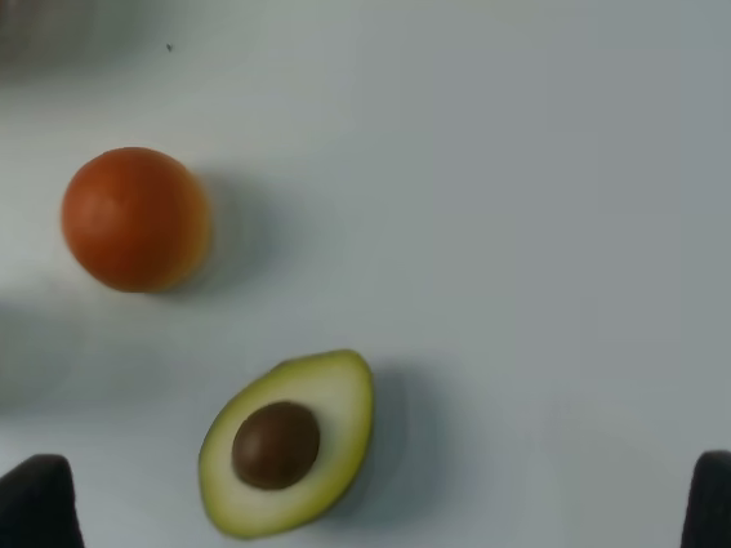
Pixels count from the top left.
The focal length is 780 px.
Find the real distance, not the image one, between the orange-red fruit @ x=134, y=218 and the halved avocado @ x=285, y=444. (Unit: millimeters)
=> 114
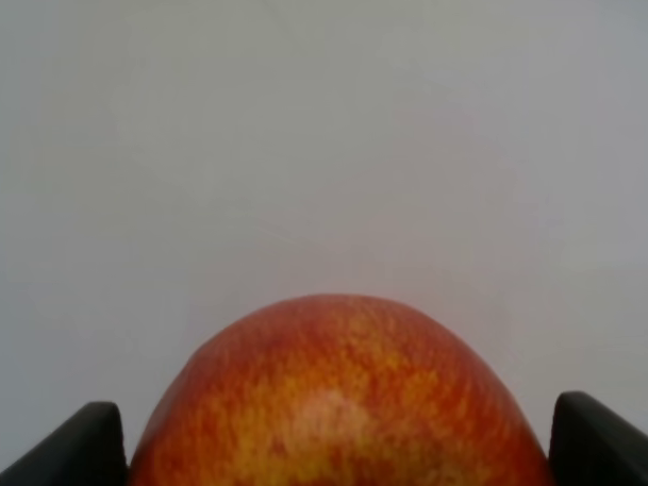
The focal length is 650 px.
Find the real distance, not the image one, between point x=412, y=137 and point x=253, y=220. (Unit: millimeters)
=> 43
